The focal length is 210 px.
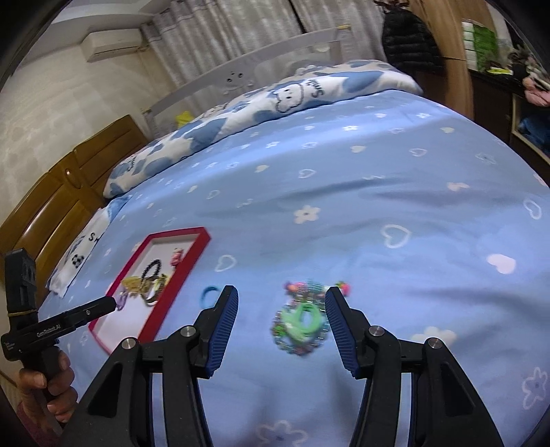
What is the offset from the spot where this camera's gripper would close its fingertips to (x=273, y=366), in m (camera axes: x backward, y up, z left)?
(-0.047, -0.089, 0.006)

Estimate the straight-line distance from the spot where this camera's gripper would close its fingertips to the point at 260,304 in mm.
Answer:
121

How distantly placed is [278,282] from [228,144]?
785 mm

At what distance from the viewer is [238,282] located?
280mm

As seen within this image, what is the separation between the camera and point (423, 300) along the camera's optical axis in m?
0.16

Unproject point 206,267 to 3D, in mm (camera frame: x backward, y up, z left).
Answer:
(-330, -52, 118)

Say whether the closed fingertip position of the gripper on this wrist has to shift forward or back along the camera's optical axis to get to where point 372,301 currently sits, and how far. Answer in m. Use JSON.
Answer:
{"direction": "forward", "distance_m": 0.059}

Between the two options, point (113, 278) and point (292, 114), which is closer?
point (113, 278)

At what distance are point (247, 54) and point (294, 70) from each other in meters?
0.37

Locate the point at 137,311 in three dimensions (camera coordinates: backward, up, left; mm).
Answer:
(-309, -139, 261)

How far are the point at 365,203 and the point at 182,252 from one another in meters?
0.35

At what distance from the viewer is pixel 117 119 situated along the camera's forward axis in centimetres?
129.3

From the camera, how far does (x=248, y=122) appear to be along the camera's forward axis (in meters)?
0.92

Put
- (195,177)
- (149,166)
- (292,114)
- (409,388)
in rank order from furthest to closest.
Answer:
1. (149,166)
2. (292,114)
3. (195,177)
4. (409,388)

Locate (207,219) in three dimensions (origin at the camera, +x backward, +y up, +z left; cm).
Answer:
(-44.6, 3.6, 15.6)

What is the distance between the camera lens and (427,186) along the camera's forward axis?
26.2 cm

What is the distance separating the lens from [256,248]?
32.1 cm

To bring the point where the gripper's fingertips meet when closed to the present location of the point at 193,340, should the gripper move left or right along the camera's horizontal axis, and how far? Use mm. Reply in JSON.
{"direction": "left", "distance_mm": 34}

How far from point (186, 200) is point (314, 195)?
397mm

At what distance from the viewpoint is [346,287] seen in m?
0.21

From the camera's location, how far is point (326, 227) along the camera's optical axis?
0.30 m

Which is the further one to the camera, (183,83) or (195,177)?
(183,83)

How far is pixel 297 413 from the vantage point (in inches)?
5.18

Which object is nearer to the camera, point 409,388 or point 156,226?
point 409,388

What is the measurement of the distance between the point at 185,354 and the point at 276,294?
185 mm

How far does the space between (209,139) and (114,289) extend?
864 mm

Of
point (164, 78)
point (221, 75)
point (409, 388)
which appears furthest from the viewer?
point (164, 78)
